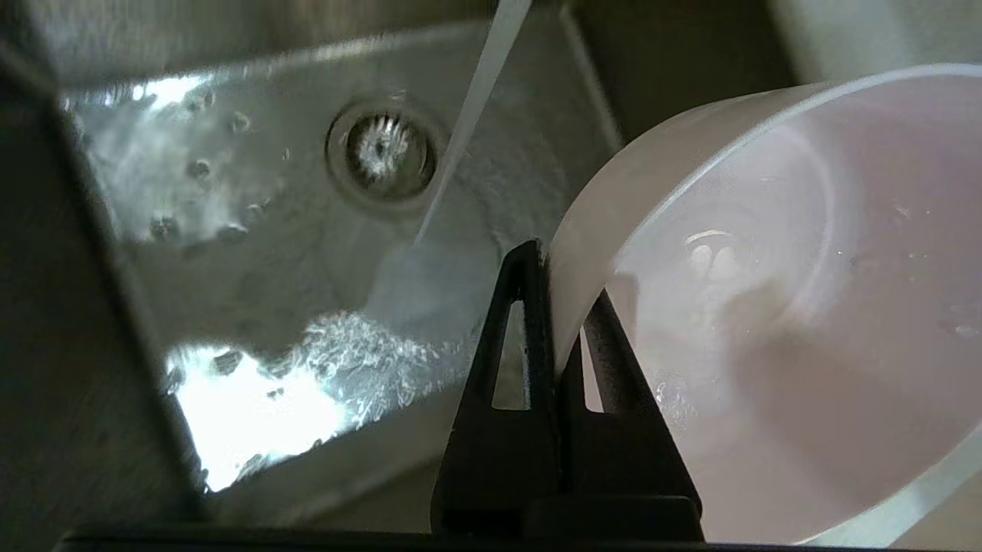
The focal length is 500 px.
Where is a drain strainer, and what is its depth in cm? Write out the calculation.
Pixel: (383, 136)
Endpoints: (328, 134), (434, 168)
Span in pixels = sqrt((434 - 328)^2 + (168 - 134)^2) = 111 px
True span: about 10.1 cm
Distance = focal length * true span / span in pixels = 500 * 10.1 / 111 = 45.5 cm
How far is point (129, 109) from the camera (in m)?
0.40
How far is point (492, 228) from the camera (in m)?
0.49
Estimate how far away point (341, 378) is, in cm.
43.0
